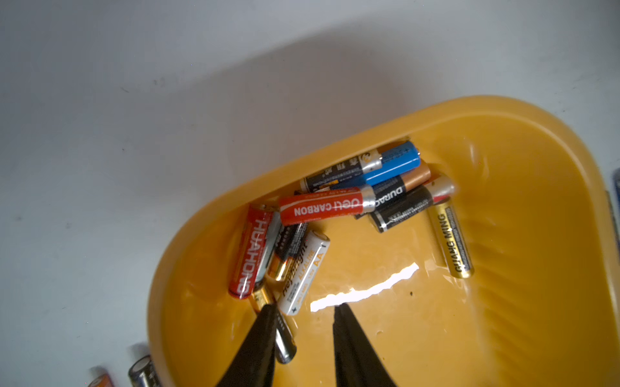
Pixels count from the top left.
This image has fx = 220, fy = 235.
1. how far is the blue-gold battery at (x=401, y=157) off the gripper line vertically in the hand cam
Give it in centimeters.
Nudge it 5 centimeters up.
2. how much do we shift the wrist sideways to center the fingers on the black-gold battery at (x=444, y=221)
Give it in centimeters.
It comes to 8 centimeters to the right.
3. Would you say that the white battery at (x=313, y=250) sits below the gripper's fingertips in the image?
No.
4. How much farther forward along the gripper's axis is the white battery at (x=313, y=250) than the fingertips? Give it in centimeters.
3 centimeters ahead.
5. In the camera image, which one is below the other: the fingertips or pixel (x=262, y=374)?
In the camera image, pixel (x=262, y=374) is below the fingertips.
